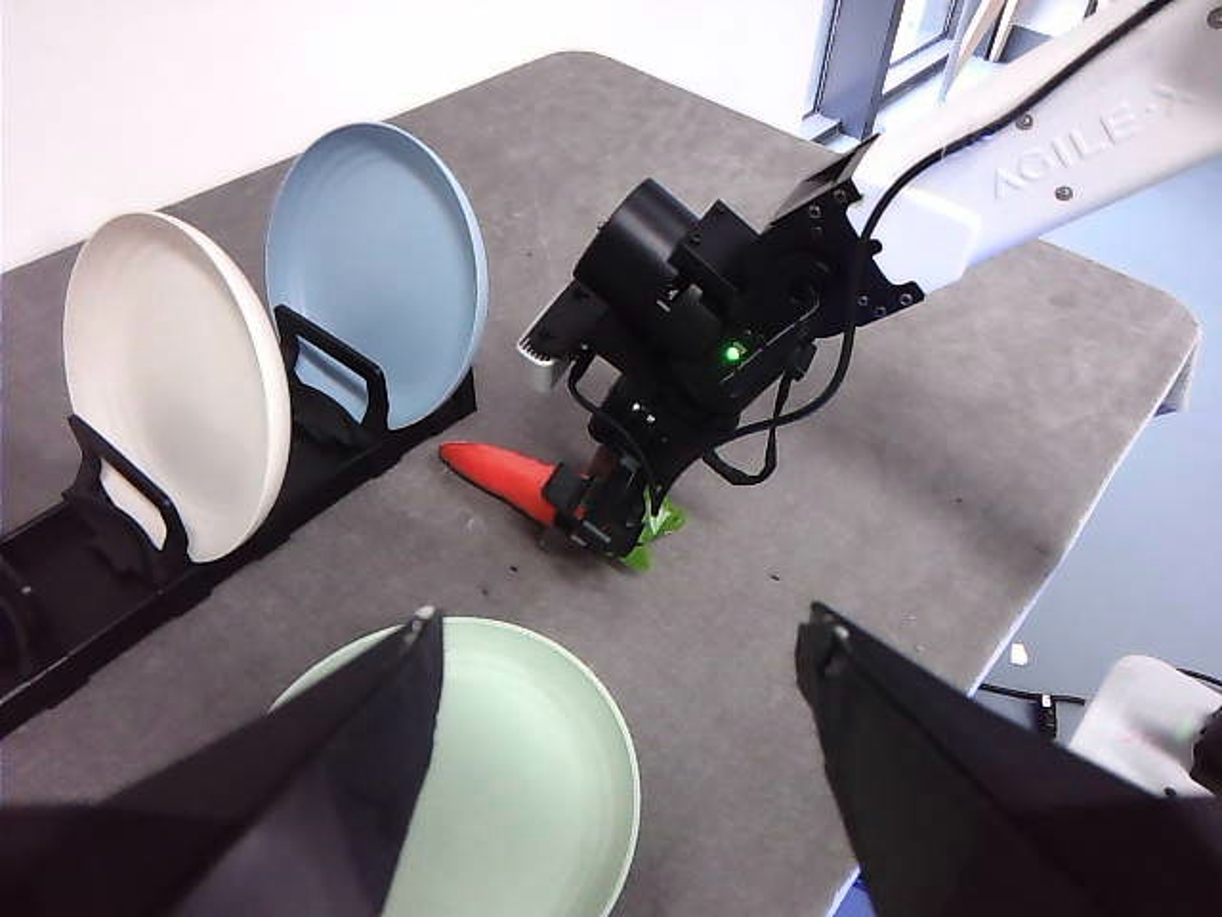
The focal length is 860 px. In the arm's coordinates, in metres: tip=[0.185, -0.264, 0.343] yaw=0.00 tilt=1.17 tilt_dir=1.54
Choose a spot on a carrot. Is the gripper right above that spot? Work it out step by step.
Carrot: pixel (501, 480)
Where the gripper would land: below the image
Offset right in the image ≈ -0.065 m
Offset up in the image ≈ 0.326 m
Image right, in the arm's axes = (cos(yaw), sin(yaw)) = (cos(0.00), sin(0.00)) = (1.000, 0.000)
Image up, in the arm's axes = (-sin(yaw), cos(yaw)) = (0.000, 1.000)
Move = offset right · image right + offset up · image up = -0.065 · (1.000, 0.000) + 0.326 · (0.000, 1.000) = (-0.065, 0.326) m
New position = tip + move = (0.185, -0.264) + (-0.065, 0.326) = (0.120, 0.062) m
Length of the move = √((-0.065)² + 0.326²) = 0.332 m
Lined up (within 0.02 m)? 0.332 ≥ 0.02, so no
